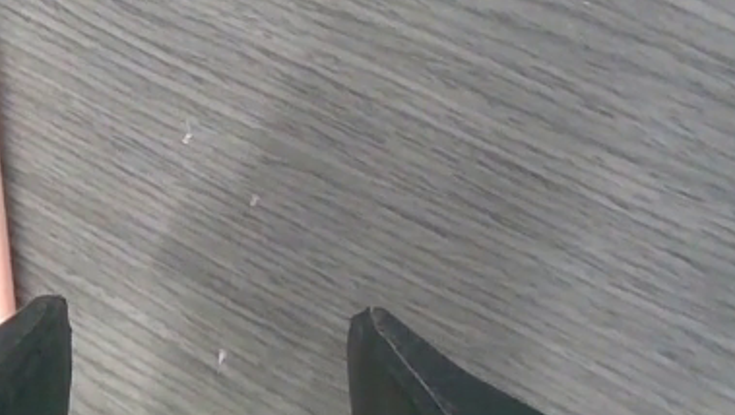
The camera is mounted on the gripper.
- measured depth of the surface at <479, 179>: 17.8 centimetres.
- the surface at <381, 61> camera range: 18.1 centimetres.
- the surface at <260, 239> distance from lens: 18.2 centimetres.
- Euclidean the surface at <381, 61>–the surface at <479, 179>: 3.2 centimetres.
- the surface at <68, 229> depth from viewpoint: 18.6 centimetres.
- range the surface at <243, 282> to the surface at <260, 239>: 1.0 centimetres.
